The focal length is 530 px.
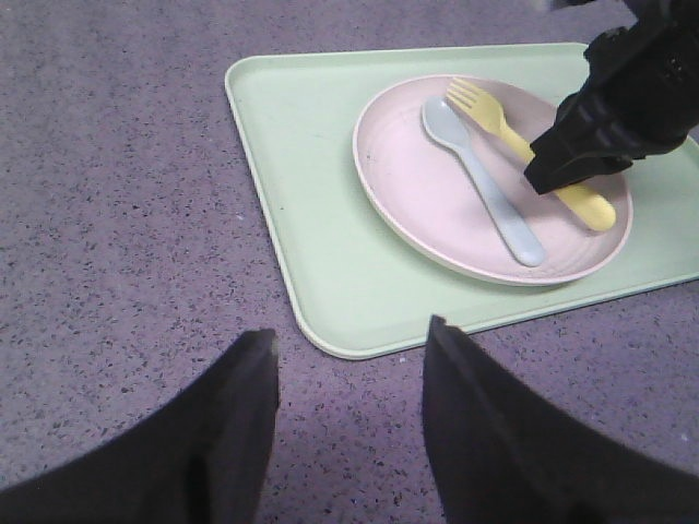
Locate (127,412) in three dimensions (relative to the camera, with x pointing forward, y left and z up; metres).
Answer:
(0.258, 0.107, -0.084)

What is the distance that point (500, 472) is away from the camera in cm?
7.5

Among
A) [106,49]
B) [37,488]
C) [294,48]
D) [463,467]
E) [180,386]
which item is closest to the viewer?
[37,488]

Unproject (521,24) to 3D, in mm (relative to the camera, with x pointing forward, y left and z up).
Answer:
(565, -179, 223)

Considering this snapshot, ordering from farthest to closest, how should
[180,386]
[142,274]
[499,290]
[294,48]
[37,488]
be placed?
[294,48] → [499,290] → [142,274] → [180,386] → [37,488]

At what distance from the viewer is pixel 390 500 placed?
255mm

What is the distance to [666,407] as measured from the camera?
1.021ft

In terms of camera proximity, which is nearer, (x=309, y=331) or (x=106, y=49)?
(x=309, y=331)

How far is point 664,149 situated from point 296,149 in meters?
0.23

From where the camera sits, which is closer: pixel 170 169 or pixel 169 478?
pixel 169 478

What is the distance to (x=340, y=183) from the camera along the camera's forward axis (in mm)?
372

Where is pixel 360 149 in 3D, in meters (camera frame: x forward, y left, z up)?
(0.370, -0.007, 0.061)

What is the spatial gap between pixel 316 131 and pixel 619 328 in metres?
0.25

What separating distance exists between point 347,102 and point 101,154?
186 millimetres

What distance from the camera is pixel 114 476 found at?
2.53 inches

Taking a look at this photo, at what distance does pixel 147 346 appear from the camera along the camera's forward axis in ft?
0.92

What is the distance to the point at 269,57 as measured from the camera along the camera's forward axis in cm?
42.9

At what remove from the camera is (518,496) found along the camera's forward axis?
0.227 feet

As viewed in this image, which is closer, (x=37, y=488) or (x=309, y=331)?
(x=37, y=488)

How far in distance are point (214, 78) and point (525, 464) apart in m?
0.41

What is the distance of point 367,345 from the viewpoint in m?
0.30

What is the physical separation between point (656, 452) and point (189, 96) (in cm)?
38.0
